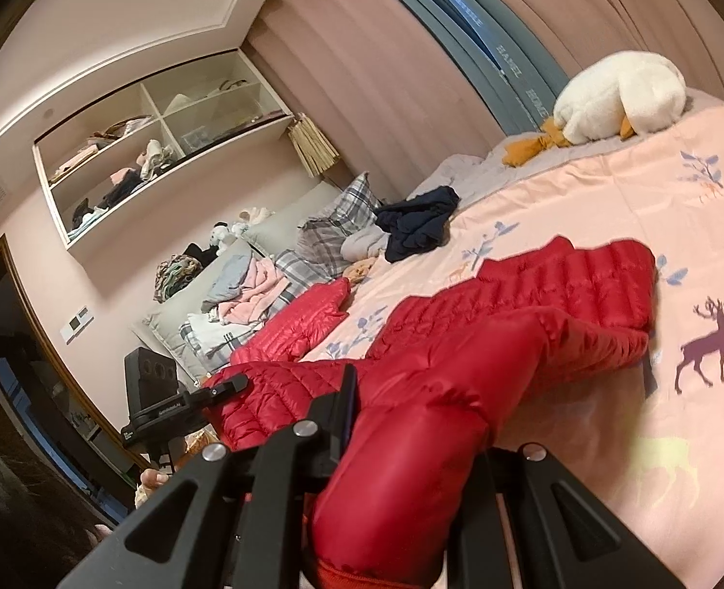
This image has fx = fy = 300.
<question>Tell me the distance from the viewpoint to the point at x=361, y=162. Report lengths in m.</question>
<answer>1.853 m.</answer>
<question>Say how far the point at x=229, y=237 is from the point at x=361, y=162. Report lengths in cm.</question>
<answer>97.4 cm.</answer>
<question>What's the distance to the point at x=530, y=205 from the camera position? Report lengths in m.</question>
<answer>0.670 m.</answer>
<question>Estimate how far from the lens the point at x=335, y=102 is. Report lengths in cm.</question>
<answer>163.5 cm.</answer>
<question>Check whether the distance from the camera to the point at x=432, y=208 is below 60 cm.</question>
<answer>No.</answer>
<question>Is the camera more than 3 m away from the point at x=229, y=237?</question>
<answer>No.</answer>
